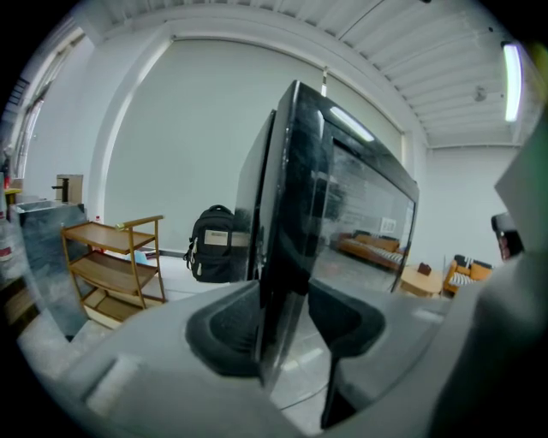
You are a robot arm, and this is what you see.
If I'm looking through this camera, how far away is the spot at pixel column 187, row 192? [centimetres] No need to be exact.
85
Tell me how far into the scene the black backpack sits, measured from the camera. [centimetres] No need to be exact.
75
